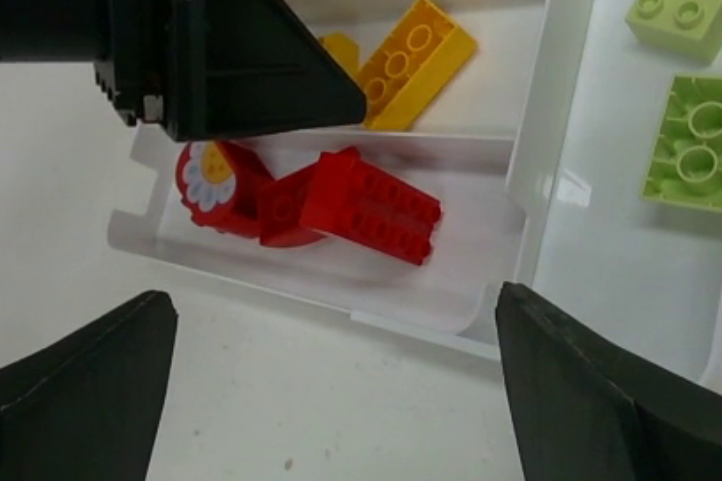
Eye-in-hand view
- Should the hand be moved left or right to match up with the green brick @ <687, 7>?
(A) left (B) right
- (B)
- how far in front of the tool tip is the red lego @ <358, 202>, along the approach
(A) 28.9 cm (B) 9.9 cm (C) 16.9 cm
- (B)
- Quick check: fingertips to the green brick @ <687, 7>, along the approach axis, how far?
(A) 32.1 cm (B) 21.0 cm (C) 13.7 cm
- (C)
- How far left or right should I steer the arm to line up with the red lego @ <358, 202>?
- 0.5 cm to the right.
